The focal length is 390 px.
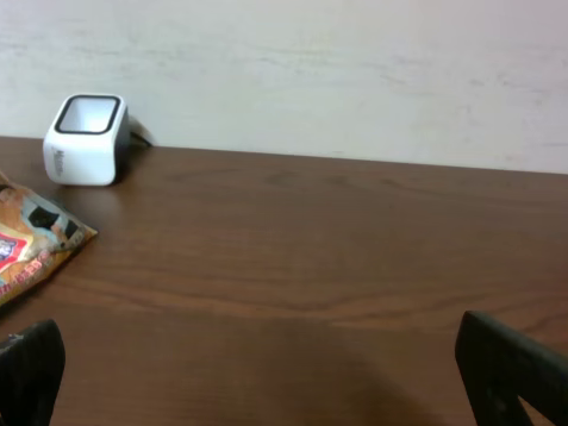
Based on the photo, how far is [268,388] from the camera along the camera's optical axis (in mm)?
260

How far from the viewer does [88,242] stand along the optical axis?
1.234ft

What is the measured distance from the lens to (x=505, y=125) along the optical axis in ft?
1.90

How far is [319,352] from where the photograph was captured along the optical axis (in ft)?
0.95

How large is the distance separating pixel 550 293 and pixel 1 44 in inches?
28.82

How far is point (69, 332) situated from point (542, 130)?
0.65 m

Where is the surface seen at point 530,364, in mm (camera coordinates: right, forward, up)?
(45, 75, -28)

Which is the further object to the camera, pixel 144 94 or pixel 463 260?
pixel 144 94

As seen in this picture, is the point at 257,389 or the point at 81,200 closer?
the point at 257,389

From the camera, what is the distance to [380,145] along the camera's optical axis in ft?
1.95

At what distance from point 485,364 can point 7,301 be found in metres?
0.34

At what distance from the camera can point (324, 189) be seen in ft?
1.68

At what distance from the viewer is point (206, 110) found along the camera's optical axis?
0.56 meters

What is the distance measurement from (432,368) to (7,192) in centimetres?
37.2

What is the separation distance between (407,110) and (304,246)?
0.957 ft

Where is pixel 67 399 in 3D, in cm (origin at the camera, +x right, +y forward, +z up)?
(-14.0, 23.7, -12.0)

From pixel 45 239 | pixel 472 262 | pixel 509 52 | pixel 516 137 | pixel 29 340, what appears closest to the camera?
pixel 29 340

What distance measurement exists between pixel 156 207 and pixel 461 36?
447 millimetres

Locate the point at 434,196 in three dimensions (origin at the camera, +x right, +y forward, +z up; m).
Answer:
(0.194, 0.519, 0.021)

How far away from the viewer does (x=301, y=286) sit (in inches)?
13.75

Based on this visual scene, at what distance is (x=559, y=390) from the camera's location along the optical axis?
6.9 centimetres

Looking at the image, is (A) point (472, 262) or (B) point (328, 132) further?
(B) point (328, 132)

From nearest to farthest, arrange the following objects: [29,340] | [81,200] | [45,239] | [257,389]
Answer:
1. [29,340]
2. [257,389]
3. [45,239]
4. [81,200]
